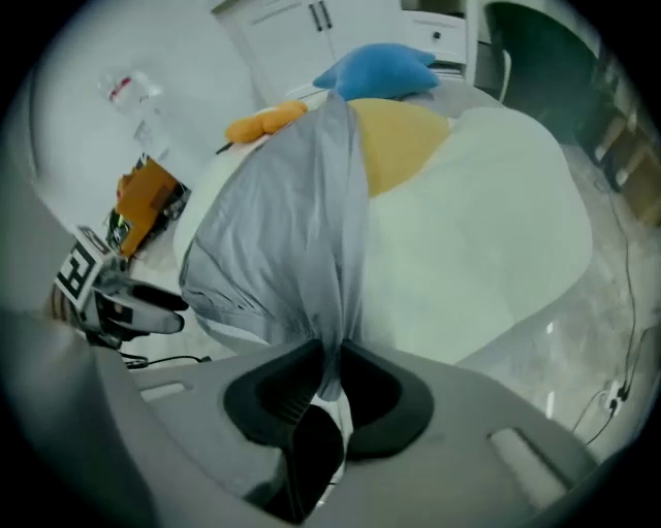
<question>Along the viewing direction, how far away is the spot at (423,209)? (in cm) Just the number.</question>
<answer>13.2</answer>
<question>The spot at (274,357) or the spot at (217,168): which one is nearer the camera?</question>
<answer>spot at (274,357)</answer>
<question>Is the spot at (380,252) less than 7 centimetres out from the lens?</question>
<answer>no</answer>
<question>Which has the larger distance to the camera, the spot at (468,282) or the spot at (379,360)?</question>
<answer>spot at (468,282)</answer>
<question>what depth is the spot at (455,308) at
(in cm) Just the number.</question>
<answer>11.0</answer>
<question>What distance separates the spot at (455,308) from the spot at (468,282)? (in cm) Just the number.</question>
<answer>2.5</answer>
